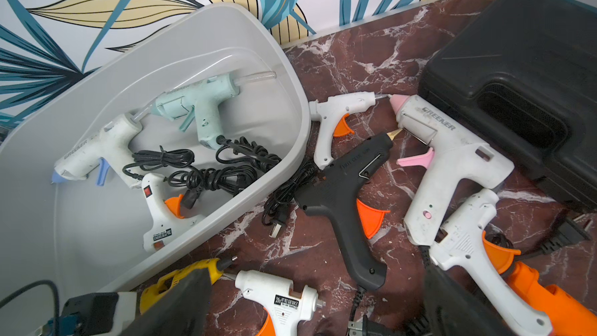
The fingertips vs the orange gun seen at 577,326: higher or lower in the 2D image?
higher
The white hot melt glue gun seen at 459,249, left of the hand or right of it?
right
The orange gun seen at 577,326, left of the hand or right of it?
right
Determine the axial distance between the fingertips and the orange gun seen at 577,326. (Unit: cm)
6 cm
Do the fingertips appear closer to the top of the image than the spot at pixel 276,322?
yes
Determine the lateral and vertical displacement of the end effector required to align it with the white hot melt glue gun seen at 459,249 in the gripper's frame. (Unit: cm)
right: 16 cm and down: 11 cm
